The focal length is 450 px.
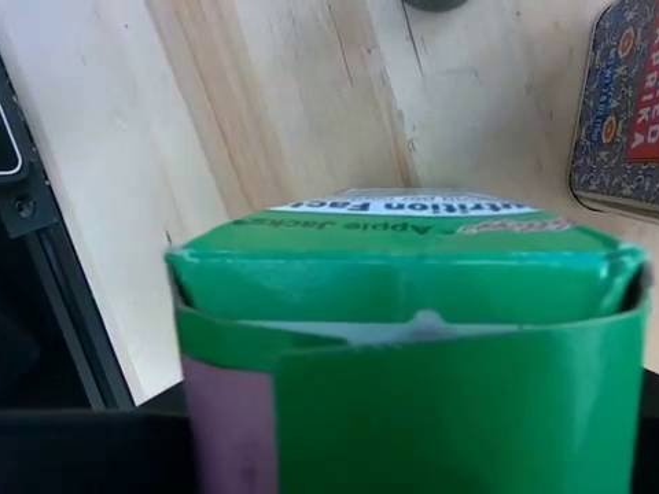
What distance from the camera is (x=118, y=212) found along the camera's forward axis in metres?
0.18

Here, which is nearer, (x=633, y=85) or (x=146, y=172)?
(x=633, y=85)

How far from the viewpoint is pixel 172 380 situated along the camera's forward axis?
189 mm

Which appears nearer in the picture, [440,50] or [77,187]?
[440,50]

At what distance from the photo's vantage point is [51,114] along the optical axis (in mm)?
180

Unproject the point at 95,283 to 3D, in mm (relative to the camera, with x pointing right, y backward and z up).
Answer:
(-95, -189, -15)

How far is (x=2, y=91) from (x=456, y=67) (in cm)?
16.7

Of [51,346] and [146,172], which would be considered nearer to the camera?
[146,172]

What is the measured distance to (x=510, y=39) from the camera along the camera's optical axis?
137mm

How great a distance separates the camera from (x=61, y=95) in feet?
0.58

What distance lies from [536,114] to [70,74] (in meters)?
0.17

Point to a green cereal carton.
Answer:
[411,358]

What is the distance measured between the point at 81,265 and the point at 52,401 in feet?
0.23

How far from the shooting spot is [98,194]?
7.14 inches

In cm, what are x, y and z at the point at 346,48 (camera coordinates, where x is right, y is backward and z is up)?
(0.6, -14.9, 6.7)

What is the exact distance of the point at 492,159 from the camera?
5.66 inches

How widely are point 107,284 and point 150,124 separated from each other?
0.07m

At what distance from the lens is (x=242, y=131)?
0.16 m
